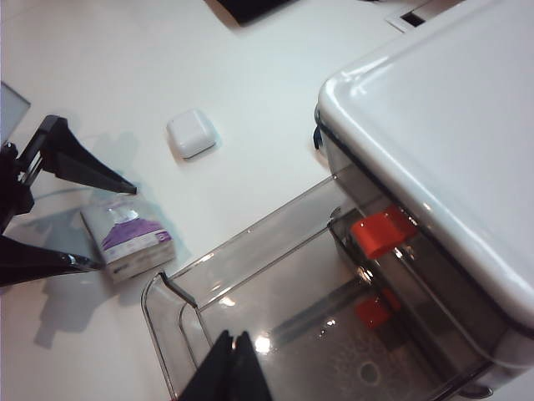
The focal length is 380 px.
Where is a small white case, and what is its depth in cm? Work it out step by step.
Location: (192, 131)
Edge pixels: (173, 141), (210, 122)
Size in the image = sqrt((210 - 173)^2 + (141 - 122)^2) = 42 px
Real size: about 4.2 cm
Distance = focal length * real size / size in the image = 380 * 4.2 / 42 = 38.0 cm
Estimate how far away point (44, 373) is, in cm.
30.3
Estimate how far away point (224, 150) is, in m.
0.392
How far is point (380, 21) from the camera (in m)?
0.446
